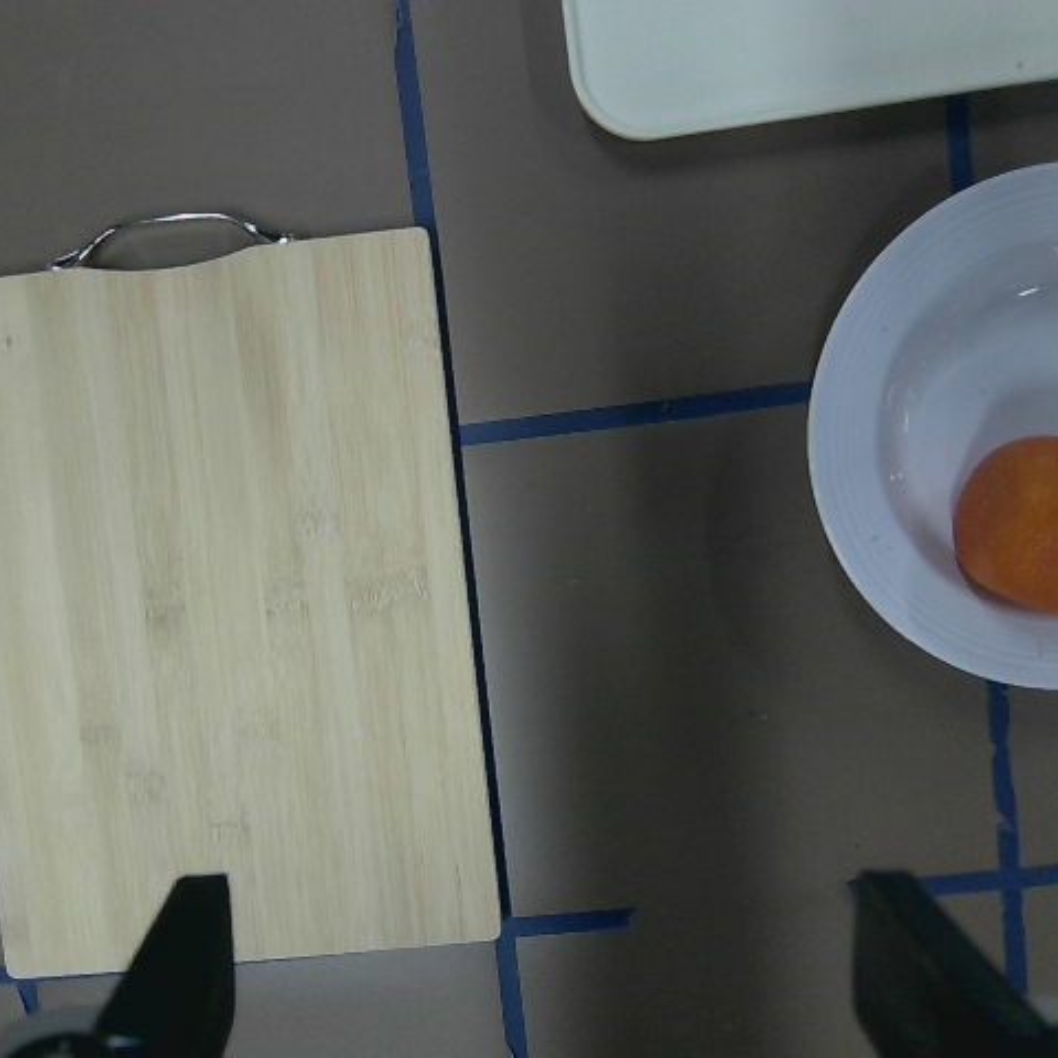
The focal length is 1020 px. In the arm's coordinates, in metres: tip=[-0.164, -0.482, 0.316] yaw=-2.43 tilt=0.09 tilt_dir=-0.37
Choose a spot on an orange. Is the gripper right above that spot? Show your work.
Orange: pixel (1054, 516)
Where the gripper would land: (515, 628)
Offset right in the image ≈ 0.215 m
Offset up in the image ≈ 0.050 m
Image right, in the arm's axes = (cos(yaw), sin(yaw)) = (cos(-2.43), sin(-2.43)) = (-0.757, -0.653)
Image up, in the arm's axes = (-sin(yaw), cos(yaw)) = (0.653, -0.757)
Move = offset right × image right + offset up × image up = 0.215 × (-0.757, -0.653) + 0.050 × (0.653, -0.757) = (-0.130, -0.178) m
Target = tip + move = (-0.164, -0.482) + (-0.130, -0.178) = (-0.294, -0.660) m
Length of the move = √((-0.130)² + (-0.178)²) = 0.220 m
Lined up (within 0.02 m)? 0.220 ≥ 0.02, so no
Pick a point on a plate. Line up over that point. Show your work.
Plate: pixel (1001, 325)
Where the gripper would land: (515, 628)
Offset right in the image ≈ 0.218 m
Offset up in the image ≈ 0.134 m
Image right, in the arm's axes = (cos(yaw), sin(yaw)) = (cos(-2.43), sin(-2.43)) = (-0.757, -0.653)
Image up, in the arm's axes = (-sin(yaw), cos(yaw)) = (0.653, -0.757)
Move = offset right × image right + offset up × image up = 0.218 × (-0.757, -0.653) + 0.134 × (0.653, -0.757) = (-0.078, -0.244) m
Target = tip + move = (-0.164, -0.482) + (-0.078, -0.244) = (-0.242, -0.726) m
Length of the move = √((-0.078)² + (-0.244)²) = 0.256 m
Lined up before moving (within 0.02 m)? 0.256 ≥ 0.02, so no
